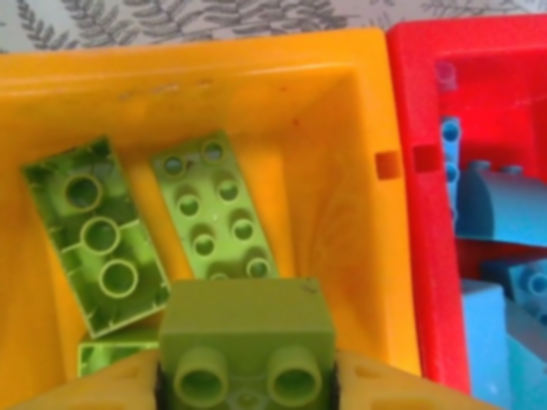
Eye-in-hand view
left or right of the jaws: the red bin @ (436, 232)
right
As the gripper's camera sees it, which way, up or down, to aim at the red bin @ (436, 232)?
up
